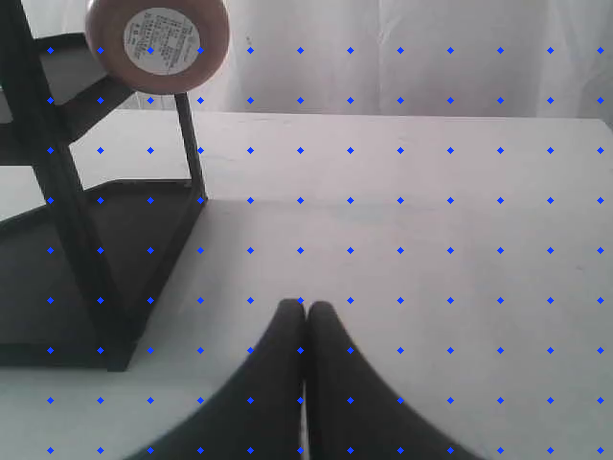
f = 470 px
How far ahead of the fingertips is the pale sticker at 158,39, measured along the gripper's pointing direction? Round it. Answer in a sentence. It's 0.20 meters.
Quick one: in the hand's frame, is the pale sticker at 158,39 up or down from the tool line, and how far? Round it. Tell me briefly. Approximately 0.07 meters up.
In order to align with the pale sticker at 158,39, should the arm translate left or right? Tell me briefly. Going by the photo, left.
